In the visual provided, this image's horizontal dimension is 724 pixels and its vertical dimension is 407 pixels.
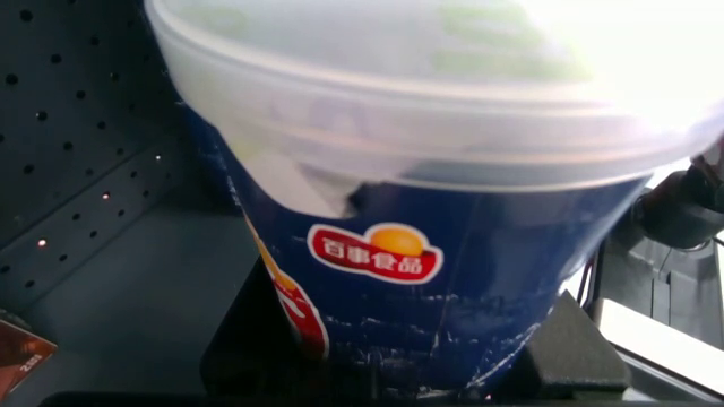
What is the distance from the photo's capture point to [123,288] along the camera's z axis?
272 mm

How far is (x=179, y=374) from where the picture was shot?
9.35 inches

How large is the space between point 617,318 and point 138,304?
44.5cm

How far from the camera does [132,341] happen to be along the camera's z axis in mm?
248

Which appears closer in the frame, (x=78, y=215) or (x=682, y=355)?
(x=78, y=215)

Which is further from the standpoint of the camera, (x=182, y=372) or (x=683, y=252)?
(x=683, y=252)

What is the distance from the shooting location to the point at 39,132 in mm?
219

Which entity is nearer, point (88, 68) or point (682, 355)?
point (88, 68)

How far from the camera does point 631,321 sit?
0.382 metres

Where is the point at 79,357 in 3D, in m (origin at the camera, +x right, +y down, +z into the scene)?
(-0.184, 0.098, 0.239)

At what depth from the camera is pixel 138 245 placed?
29.4 cm

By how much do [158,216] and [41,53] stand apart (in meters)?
0.144

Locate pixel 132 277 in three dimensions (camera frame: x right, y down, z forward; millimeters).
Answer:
(-173, 53, 278)

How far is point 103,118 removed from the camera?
9.78 inches

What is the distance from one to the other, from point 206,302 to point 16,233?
0.124 m

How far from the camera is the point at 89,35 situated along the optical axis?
0.220 meters

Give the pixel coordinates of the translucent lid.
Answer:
(454,78)

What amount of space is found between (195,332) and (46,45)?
0.637 ft
